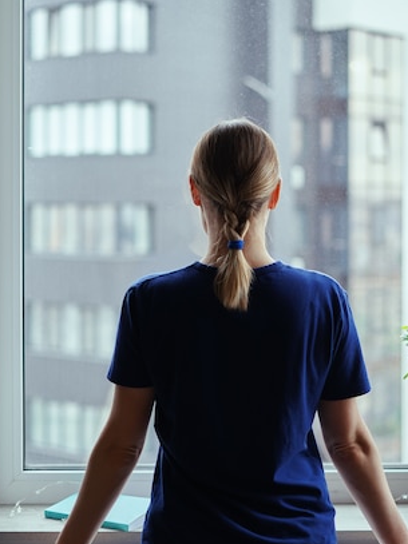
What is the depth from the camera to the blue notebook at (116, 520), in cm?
201.0
